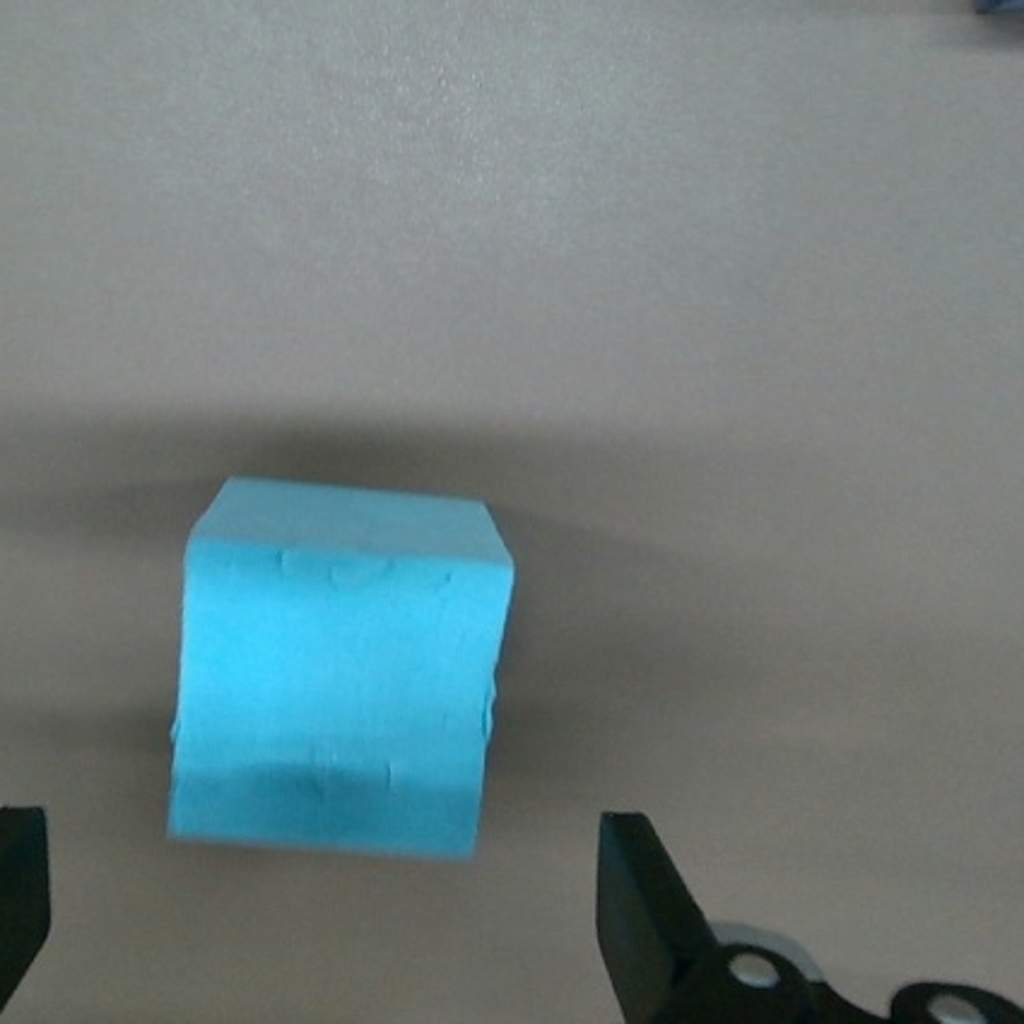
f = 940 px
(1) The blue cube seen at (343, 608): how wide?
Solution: Approximately 5.8 centimetres
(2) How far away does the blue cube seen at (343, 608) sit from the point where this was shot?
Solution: Approximately 17.2 centimetres
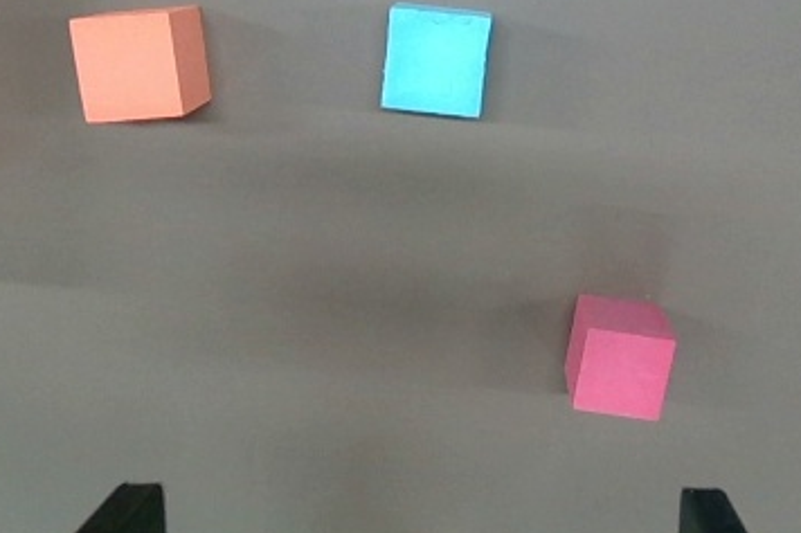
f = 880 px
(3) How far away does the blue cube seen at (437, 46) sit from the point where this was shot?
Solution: Approximately 51.5 centimetres
